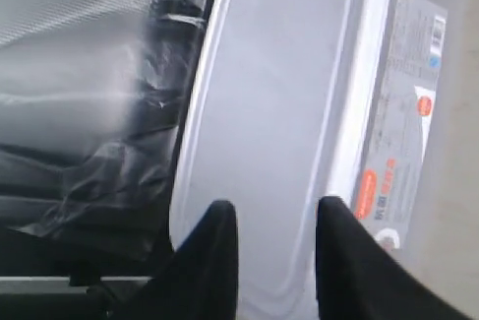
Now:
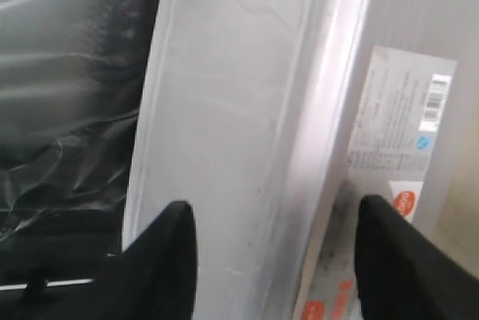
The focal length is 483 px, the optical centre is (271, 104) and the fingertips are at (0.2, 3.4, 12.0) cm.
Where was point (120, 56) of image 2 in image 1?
[167, 81]
